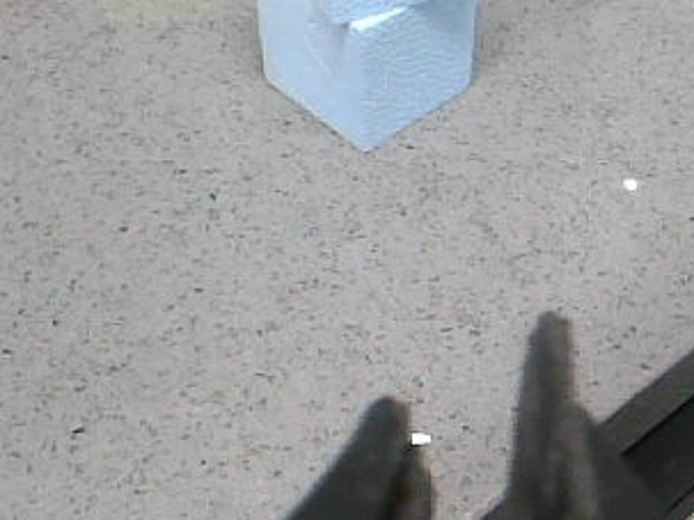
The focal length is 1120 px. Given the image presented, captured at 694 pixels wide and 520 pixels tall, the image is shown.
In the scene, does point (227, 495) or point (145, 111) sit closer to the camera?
point (227, 495)

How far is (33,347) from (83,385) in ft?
0.08

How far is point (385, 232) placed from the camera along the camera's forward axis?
15.95 inches

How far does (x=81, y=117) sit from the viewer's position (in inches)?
17.74

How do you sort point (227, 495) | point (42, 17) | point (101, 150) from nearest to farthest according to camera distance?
1. point (227, 495)
2. point (101, 150)
3. point (42, 17)

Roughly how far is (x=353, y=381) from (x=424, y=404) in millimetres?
24

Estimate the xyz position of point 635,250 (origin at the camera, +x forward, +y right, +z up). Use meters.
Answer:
(0.395, 0.104, 0.003)

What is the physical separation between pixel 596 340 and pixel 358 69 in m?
0.13

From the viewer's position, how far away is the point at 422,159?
430 millimetres

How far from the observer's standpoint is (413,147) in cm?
43.5

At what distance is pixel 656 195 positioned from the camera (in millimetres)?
413

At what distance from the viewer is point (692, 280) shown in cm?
38.6

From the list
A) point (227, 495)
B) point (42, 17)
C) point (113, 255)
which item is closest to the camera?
point (227, 495)

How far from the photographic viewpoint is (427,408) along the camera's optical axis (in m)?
0.35

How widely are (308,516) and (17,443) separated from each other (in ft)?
0.92

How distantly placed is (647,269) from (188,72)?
20.4 cm

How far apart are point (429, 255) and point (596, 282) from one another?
0.196 ft

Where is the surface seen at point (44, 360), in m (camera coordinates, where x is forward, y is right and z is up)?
(0.373, -0.094, -0.032)

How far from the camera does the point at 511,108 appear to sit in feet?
1.47

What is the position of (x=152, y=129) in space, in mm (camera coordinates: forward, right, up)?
(445, -74, 51)

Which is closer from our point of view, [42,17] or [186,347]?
[186,347]

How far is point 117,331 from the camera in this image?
38.0 cm

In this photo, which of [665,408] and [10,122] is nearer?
[665,408]
